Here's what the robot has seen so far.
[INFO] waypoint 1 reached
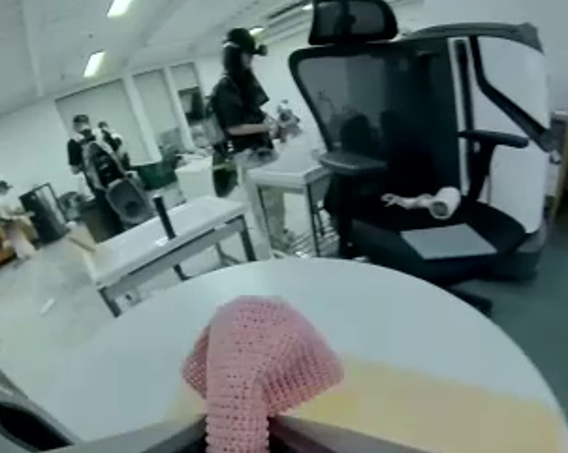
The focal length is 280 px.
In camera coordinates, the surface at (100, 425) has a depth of 0.19 metres.
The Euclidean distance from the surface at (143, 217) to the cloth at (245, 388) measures 2.90 metres.
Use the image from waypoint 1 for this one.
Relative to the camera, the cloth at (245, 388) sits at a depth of 0.08 metres.
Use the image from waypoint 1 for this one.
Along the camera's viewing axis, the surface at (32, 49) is 2.44 metres out.
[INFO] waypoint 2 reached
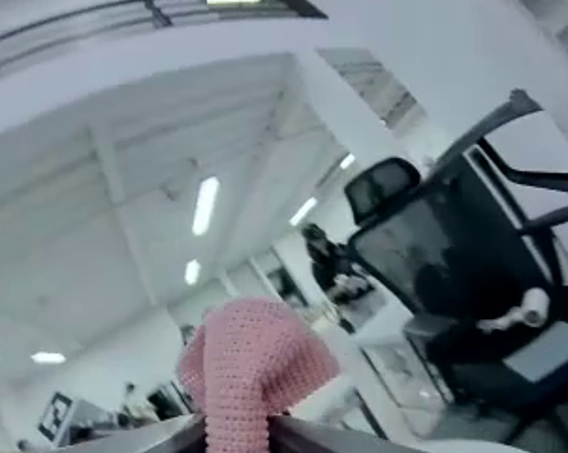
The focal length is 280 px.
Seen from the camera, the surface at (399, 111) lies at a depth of 5.07 metres.
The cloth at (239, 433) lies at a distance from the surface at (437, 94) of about 2.94 metres.
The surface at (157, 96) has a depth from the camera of 1.74 metres.
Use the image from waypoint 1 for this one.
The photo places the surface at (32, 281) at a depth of 2.85 metres.
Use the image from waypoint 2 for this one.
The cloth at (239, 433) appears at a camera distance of 0.07 metres.
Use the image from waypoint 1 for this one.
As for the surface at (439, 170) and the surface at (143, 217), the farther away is the surface at (143, 217).
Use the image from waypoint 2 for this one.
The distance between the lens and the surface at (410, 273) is 1.09 metres.
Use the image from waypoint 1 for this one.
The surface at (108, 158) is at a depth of 2.37 metres.
